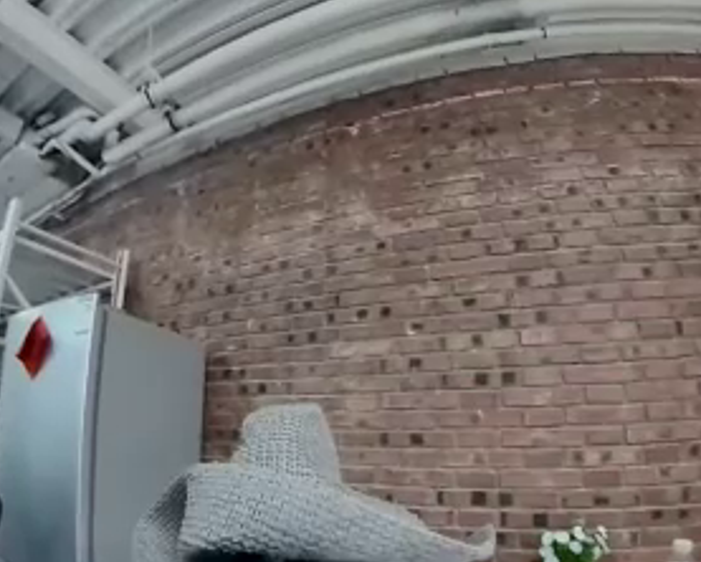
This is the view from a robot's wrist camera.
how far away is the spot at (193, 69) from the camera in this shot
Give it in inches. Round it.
54 inches
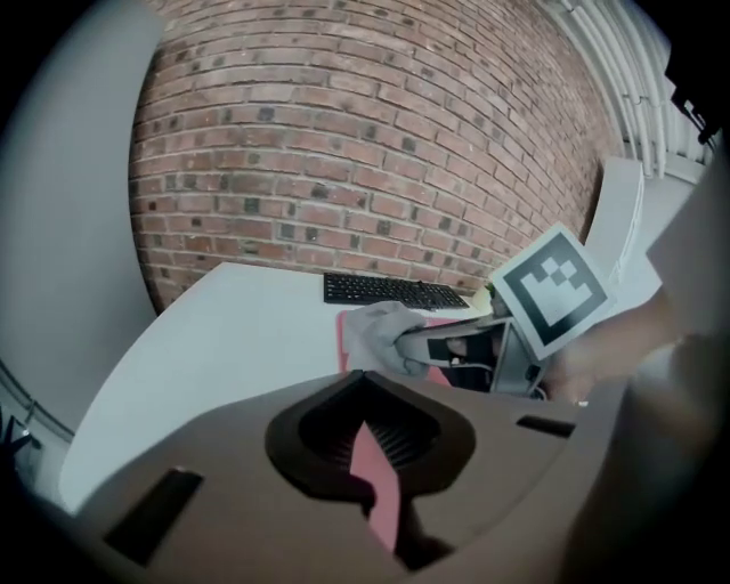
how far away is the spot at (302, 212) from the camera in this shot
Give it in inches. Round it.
16 inches
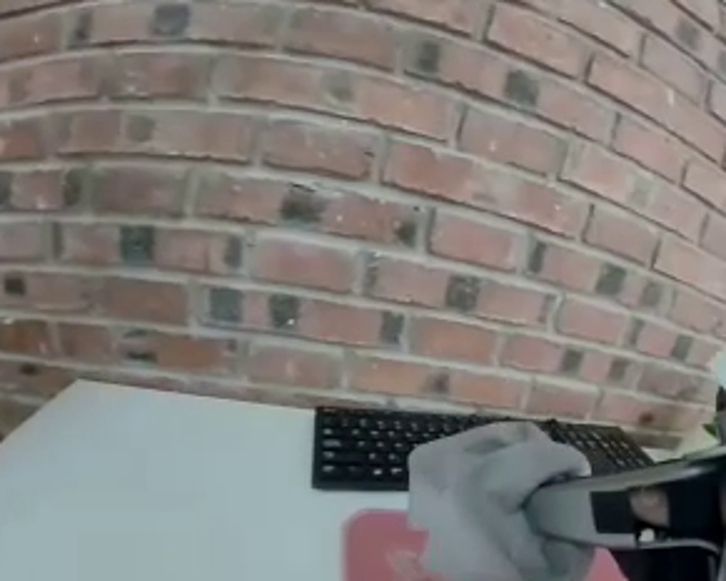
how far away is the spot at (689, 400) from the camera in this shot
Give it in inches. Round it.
18 inches
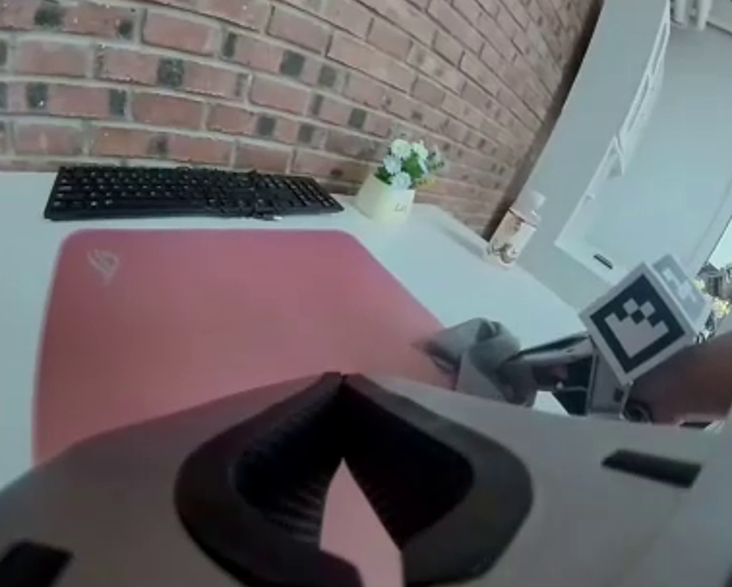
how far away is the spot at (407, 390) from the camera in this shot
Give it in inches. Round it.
4 inches
